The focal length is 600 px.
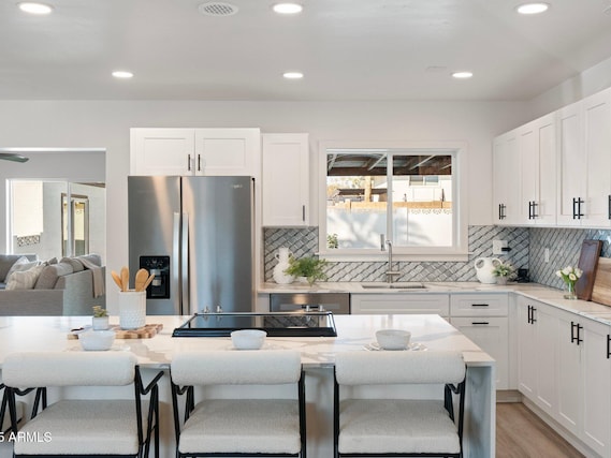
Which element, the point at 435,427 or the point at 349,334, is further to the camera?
the point at 349,334

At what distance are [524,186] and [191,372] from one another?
331 centimetres

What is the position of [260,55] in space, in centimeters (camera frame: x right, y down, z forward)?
(-29, -111, 385)

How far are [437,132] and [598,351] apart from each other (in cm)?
261

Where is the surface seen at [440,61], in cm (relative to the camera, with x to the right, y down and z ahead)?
(90, -111, 398)

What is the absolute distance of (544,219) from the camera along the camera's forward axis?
4197 mm

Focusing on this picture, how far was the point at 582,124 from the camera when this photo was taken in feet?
12.0

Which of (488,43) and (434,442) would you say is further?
(488,43)

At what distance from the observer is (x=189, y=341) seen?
107 inches

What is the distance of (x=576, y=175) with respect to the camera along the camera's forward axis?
3.73m

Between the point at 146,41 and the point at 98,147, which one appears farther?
the point at 98,147

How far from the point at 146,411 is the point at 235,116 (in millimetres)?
3355

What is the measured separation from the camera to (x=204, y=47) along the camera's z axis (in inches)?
145

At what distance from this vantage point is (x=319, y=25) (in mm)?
3249

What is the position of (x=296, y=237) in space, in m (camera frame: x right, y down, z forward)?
(-0.08, 0.08, 5.40)

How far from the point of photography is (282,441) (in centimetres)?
214

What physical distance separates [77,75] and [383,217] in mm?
2831

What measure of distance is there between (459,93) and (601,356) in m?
2.55

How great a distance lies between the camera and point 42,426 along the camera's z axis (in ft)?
7.30

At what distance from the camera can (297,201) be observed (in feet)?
16.5

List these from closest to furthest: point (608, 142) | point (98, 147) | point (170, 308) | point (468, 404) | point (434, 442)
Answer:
point (434, 442), point (468, 404), point (608, 142), point (170, 308), point (98, 147)

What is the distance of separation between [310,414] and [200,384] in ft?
2.02

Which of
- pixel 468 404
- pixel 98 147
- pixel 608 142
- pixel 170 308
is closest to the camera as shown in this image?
pixel 468 404
